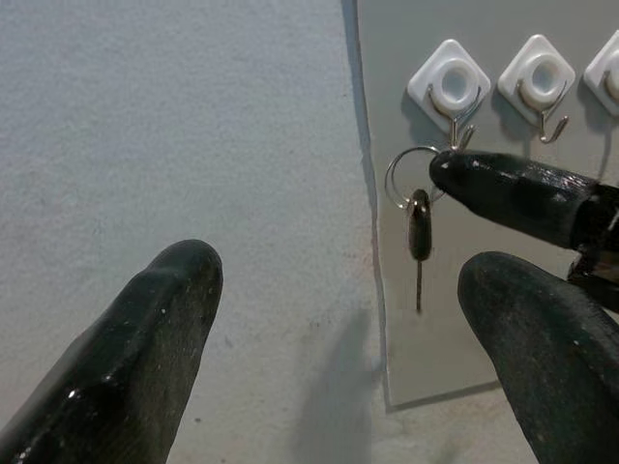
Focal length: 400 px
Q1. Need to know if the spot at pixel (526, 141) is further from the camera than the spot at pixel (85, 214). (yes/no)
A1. yes

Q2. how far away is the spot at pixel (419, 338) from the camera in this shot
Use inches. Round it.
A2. 11

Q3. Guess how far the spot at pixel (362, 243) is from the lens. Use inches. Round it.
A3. 10

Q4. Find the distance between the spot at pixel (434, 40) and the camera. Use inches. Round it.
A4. 9

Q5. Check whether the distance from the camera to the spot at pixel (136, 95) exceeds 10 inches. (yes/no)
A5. no

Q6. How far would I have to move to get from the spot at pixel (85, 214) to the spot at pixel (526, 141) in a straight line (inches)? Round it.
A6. 11

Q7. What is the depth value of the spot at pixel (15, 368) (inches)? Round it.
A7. 9

